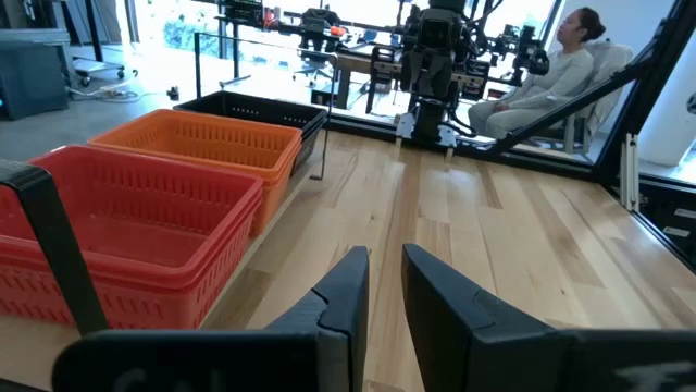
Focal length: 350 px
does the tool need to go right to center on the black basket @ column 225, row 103 No.
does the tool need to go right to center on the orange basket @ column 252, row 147 No.
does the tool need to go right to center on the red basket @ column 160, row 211 No.
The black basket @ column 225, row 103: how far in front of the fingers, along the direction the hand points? Roughly 39.6 cm.
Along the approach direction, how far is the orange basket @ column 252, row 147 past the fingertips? Roughly 26.9 cm.
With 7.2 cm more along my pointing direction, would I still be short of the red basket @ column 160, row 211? Yes.
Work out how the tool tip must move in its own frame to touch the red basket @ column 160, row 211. 16.8 cm left, 5.3 cm down and 17.0 cm forward.
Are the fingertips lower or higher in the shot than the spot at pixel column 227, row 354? Higher.
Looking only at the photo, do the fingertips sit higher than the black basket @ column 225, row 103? No.
